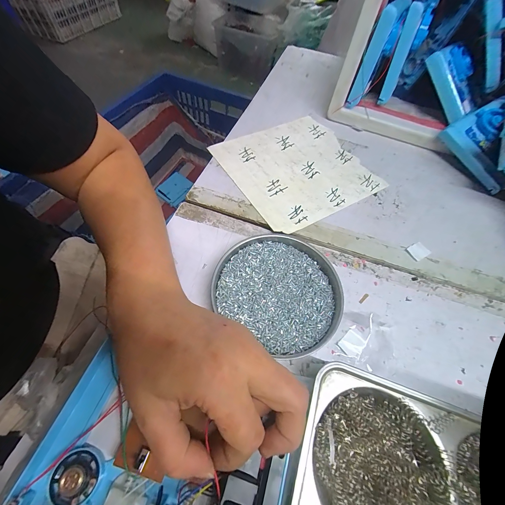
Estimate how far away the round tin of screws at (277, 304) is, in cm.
27.3
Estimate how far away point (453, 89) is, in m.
0.416
